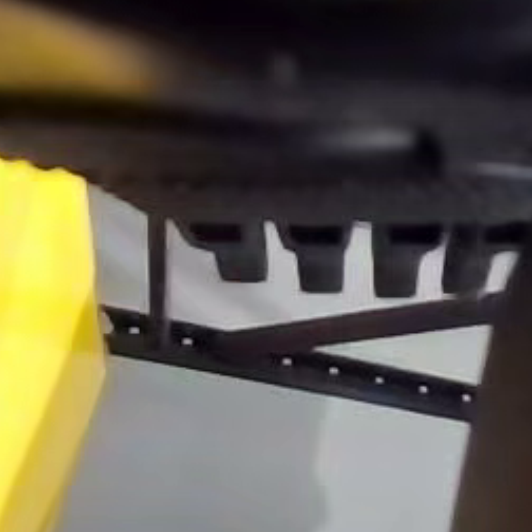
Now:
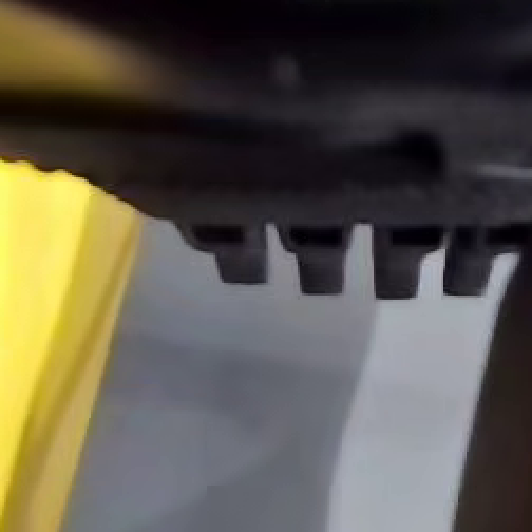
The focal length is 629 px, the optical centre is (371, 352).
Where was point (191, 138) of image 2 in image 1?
on the gripper
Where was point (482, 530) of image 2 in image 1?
on the gripper
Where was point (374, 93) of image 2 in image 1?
on the gripper
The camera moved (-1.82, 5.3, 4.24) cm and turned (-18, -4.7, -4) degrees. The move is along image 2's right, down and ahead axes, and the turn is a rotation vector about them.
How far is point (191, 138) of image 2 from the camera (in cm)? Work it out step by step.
Match in image 1: it moves with the camera, so can't triangulate
Estimated depth ≈ 5.3 cm
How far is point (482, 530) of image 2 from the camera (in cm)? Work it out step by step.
Match in image 1: it moves with the camera, so can't triangulate
Estimated depth ≈ 6.5 cm
